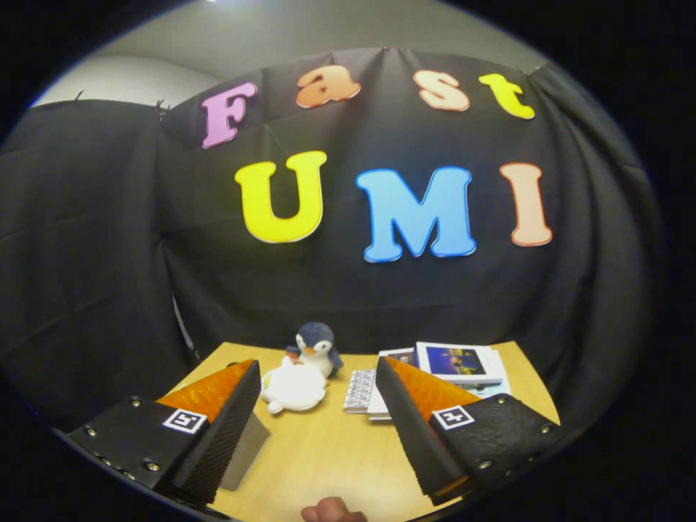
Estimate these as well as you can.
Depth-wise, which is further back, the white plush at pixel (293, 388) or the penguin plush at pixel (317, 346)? the penguin plush
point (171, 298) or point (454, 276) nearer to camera point (454, 276)
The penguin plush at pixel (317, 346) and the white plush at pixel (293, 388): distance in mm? ~137 millimeters
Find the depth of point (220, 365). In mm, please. ~702 millimeters
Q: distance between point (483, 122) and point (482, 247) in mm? ~512 millimeters
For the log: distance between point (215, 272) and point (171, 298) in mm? ~393 millimeters
